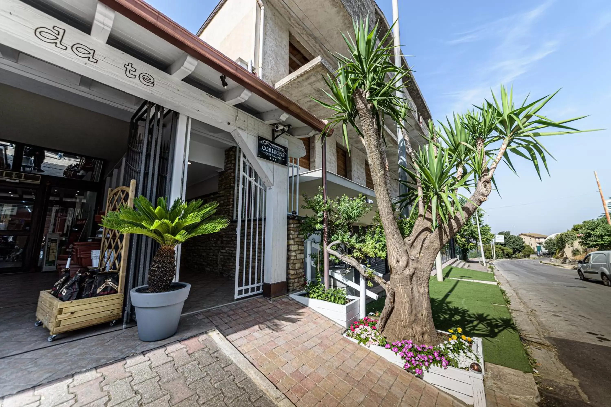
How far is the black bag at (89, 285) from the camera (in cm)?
277.7
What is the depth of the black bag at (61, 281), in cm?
284.6
